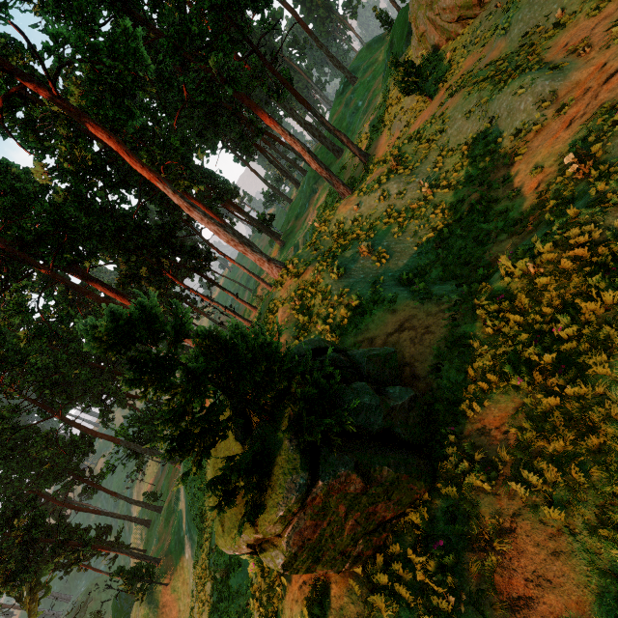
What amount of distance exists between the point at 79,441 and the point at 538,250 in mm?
52901

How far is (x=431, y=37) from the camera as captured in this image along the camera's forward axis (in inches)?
801

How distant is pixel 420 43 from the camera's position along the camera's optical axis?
21.7m

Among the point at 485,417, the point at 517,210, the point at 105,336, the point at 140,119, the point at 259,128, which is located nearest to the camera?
the point at 105,336

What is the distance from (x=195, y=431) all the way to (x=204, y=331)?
2.06 m

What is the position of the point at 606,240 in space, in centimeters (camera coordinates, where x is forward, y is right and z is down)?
(624, 601, -137)

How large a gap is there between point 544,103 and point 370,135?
816 inches

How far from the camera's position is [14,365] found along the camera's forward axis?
37250 millimetres

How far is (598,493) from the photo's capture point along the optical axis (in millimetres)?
4363

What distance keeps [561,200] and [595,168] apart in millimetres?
937

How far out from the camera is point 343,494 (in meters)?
4.99

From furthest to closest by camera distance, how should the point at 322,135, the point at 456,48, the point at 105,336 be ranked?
1. the point at 322,135
2. the point at 456,48
3. the point at 105,336

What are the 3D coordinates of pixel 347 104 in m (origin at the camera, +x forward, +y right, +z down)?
(46.25, 5.71, -30.57)

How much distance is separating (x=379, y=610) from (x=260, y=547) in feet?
7.43

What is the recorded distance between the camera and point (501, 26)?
14453 millimetres

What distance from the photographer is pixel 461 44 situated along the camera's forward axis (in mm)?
18641

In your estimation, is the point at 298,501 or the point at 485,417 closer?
the point at 298,501

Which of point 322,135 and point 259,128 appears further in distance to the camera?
point 322,135

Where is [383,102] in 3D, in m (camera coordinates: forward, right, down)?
(28.56, 6.92, -19.06)

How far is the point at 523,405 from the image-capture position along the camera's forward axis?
5.83 metres

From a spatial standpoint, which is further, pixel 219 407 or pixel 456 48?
pixel 456 48

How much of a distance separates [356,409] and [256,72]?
29.1 meters

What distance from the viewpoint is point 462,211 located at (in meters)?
12.6
